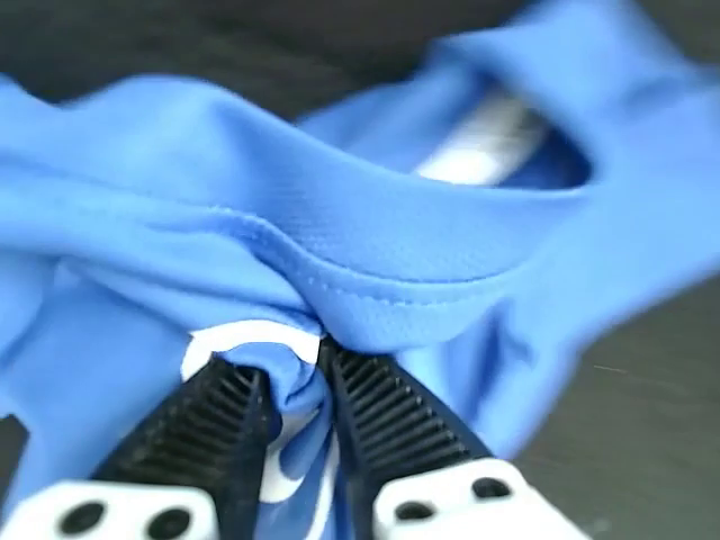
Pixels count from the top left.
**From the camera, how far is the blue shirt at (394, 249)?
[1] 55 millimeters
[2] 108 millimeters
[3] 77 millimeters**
[2]

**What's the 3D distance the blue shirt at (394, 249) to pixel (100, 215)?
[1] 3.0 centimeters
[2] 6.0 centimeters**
[2]

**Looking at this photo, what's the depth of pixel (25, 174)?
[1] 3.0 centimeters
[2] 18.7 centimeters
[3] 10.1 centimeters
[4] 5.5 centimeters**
[3]

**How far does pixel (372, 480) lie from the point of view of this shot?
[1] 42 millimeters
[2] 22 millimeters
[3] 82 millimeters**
[3]

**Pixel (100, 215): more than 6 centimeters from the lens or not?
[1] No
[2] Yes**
[2]

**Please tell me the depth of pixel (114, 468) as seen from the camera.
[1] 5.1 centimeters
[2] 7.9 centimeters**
[2]

